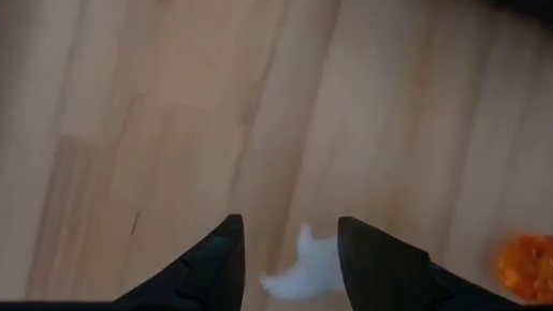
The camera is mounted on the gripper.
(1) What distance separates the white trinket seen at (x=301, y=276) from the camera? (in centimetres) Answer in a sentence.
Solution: The camera sees the white trinket seen at (x=301, y=276) at a depth of 12 centimetres.
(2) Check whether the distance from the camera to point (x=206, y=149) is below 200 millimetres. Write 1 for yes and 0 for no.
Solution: 1
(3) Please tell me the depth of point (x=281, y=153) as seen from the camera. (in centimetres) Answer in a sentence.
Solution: The z-distance from the camera to point (x=281, y=153) is 12 centimetres.
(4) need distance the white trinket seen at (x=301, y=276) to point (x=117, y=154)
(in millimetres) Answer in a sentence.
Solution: From the white trinket seen at (x=301, y=276) to point (x=117, y=154) it is 80 millimetres.
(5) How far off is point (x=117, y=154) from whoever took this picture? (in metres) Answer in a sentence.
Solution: Point (x=117, y=154) has a depth from the camera of 0.13 metres.
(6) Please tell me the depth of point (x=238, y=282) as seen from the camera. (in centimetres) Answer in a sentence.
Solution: The camera is separated from point (x=238, y=282) by 9 centimetres.
